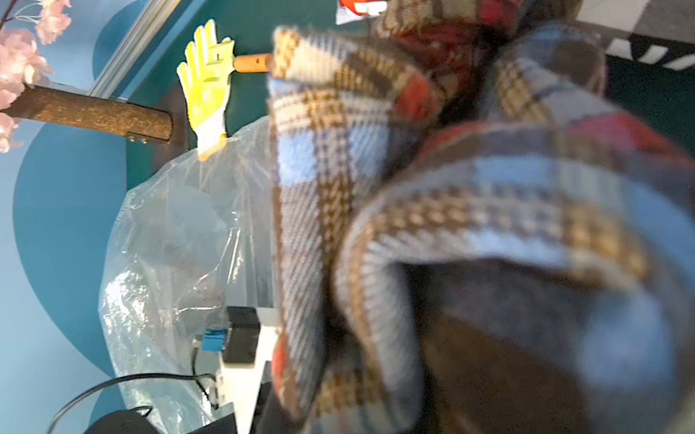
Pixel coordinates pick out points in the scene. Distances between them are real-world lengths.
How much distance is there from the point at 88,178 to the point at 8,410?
0.451 m

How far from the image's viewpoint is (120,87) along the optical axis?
0.799 metres

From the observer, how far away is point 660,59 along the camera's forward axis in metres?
0.237

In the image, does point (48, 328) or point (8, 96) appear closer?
point (8, 96)

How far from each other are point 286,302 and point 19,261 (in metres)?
0.948

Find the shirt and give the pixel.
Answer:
(505, 227)

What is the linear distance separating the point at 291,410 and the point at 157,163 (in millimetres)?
790

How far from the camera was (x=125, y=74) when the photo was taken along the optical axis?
76.4cm

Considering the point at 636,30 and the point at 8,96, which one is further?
the point at 8,96

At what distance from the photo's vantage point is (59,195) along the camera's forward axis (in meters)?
0.834

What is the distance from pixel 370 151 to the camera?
0.064m

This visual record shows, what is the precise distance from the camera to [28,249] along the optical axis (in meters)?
0.772

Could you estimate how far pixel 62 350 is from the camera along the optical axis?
782 mm

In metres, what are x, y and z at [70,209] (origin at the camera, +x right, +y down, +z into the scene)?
(-0.624, -0.016, 0.844)

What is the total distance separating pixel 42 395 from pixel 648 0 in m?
0.997

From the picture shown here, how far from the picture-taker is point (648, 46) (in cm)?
23.1

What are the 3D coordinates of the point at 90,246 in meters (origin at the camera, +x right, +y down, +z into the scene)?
(-0.581, 0.061, 0.858)
